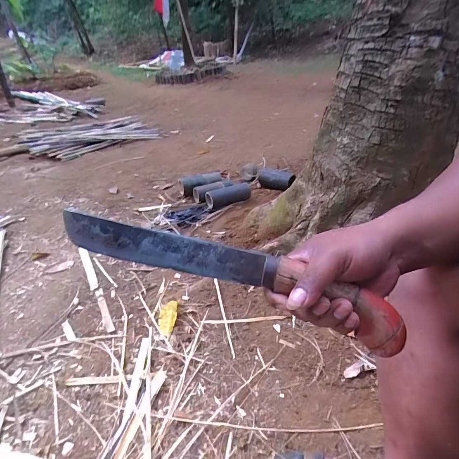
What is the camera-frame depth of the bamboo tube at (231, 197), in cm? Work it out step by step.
Edge pixels: (205, 202), (251, 189)
Actual size across the line of sight: about 26.3 cm
Size in the image = sqrt((251 - 205)^2 + (202 - 189)^2) = 48 px
Focal length: about 300 px
Distance from the camera = focal length * actual size / size in the image = 300 * 26.3 / 48 = 164.4 cm
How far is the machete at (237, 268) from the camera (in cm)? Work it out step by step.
Edge pixels: (64, 209), (406, 334)
Actual size across the line of sight: about 35.7 cm
Size in the image = sqrt((406 - 64)^2 + (334 - 209)^2) = 364 px
Distance from the camera = focal length * actual size / size in the image = 300 * 35.7 / 364 = 29.4 cm
